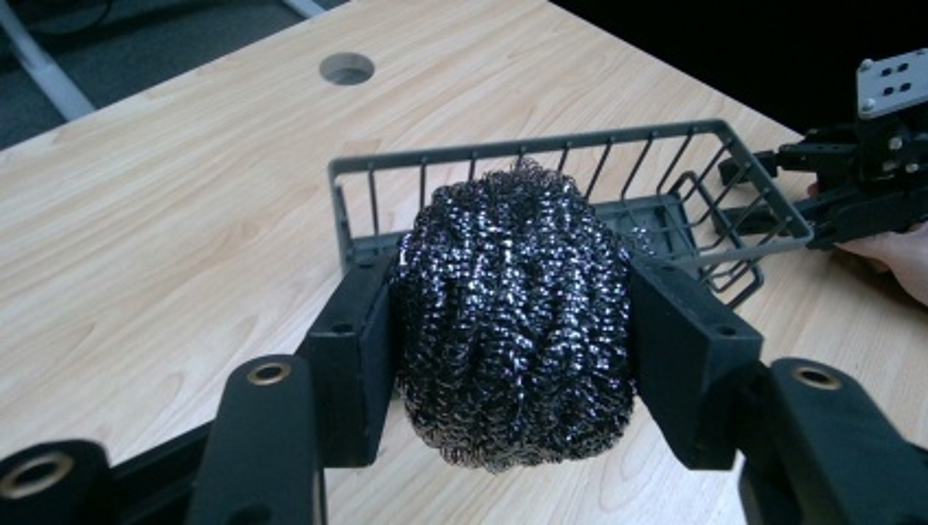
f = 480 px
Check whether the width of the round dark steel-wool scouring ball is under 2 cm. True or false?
False
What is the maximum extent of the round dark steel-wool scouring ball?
Somewhere around 6.1 cm.
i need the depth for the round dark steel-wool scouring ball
8.7 cm, roughly.
